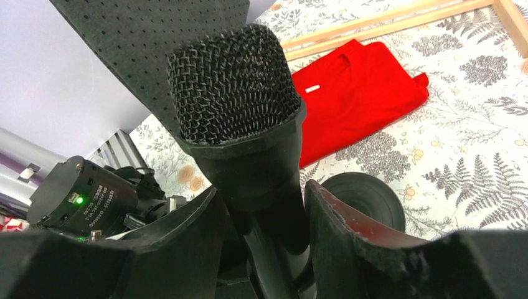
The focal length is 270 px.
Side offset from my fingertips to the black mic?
left by 7 millimetres
